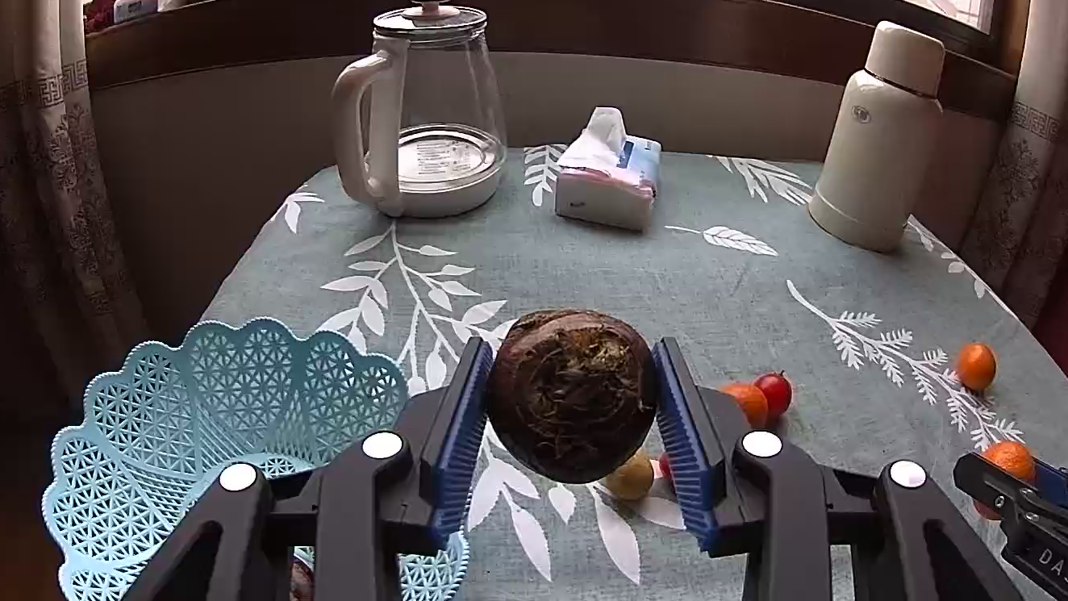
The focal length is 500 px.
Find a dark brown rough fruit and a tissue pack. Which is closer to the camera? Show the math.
Dark brown rough fruit: at (571, 385), depth: about 10.2 cm
Tissue pack: at (607, 181), depth: about 46.4 cm
Depths: 10.2 < 46.4
Answer: dark brown rough fruit
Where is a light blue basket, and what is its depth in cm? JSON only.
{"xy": [252, 392], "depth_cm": 23.6}
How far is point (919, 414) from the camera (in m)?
0.281
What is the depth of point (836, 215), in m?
0.500
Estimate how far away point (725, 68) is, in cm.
70.6
